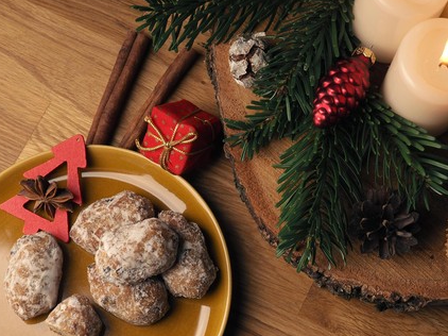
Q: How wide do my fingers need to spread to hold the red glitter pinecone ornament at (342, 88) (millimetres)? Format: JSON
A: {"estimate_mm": 26}
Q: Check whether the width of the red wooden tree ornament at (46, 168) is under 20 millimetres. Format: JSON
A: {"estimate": false}
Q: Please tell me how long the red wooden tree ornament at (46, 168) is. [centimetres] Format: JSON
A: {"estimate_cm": 7.6}
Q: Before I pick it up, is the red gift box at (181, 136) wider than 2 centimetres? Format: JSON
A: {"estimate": true}
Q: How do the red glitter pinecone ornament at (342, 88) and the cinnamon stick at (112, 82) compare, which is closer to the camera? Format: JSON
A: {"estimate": "red glitter pinecone ornament"}
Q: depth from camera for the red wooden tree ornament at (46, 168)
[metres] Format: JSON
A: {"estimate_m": 0.736}
